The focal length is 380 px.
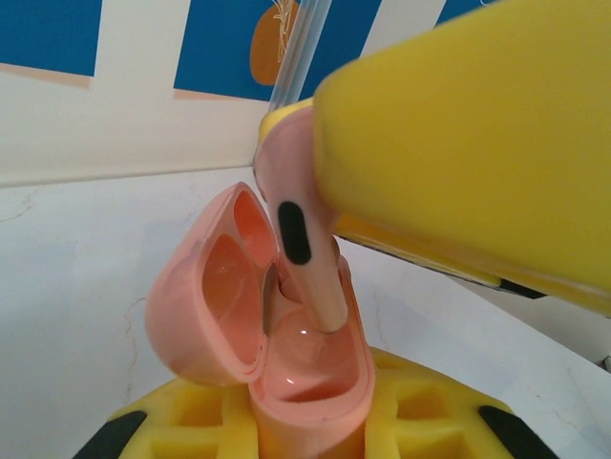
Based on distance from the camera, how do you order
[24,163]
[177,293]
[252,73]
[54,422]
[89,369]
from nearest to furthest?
[177,293], [54,422], [89,369], [24,163], [252,73]

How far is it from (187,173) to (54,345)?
15.75 inches

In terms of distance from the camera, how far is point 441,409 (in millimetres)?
66

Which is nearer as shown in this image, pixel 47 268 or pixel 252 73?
pixel 47 268

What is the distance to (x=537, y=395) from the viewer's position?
1.420 ft

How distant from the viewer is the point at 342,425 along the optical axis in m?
0.059

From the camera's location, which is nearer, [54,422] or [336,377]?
[336,377]

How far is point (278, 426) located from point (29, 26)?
19.89 inches

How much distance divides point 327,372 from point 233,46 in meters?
0.666

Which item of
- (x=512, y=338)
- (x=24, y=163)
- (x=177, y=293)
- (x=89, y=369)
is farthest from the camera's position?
(x=512, y=338)

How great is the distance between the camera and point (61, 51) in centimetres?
42.9

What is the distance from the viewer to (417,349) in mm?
429

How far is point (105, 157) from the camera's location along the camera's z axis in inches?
21.32

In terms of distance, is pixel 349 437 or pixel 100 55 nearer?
pixel 349 437

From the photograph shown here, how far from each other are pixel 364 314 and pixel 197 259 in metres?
0.414

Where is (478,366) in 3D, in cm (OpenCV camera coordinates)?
(20.5, 16.3, 44.2)

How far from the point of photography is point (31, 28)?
1.301ft

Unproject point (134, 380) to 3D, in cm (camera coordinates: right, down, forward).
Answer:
(-12.6, 11.1, 27.3)

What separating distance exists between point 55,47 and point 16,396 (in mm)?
377

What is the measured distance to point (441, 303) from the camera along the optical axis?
550 mm

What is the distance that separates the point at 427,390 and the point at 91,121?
557mm

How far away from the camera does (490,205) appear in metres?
0.035

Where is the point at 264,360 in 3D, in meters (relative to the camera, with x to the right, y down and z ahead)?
(-0.007, 0.024, 0.068)
